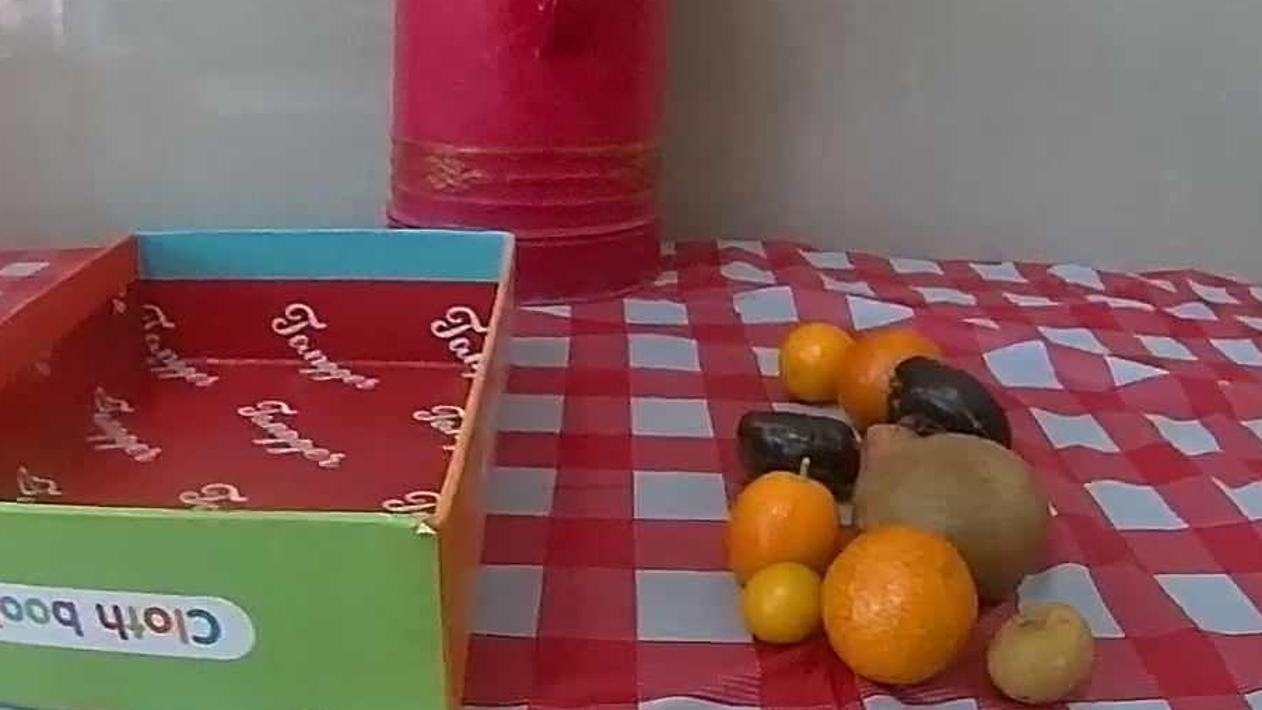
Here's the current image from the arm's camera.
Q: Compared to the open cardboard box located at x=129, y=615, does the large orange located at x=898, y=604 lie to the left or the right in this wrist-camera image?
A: Right
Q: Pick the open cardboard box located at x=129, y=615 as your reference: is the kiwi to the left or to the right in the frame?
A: Right
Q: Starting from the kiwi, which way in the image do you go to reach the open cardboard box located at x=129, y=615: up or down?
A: Down
